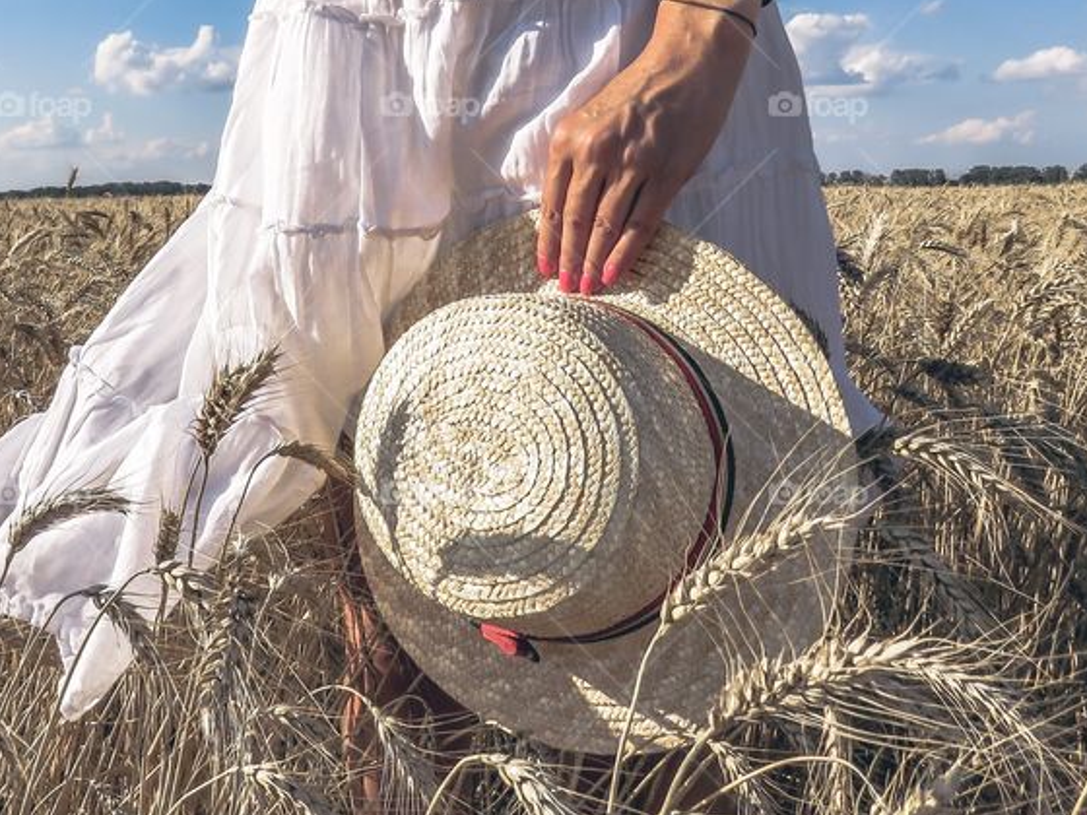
Tell me if the hat brim is nearer to the camera than 100 centimetres.
Answer: yes
depth of the straw hat seen at (602, 488)
(Unit: cm) Leave out the unit.
Answer: 82.2
Report the depth value at the white skirt. (Unit: cm) Leave out the unit.
Answer: 94.1
Find the real distance, not the image one, between the hat crown seen at (534, 460) and the white skirt seen at (334, 264). (Unit: cm) Leave out the unit.
Answer: 18.4
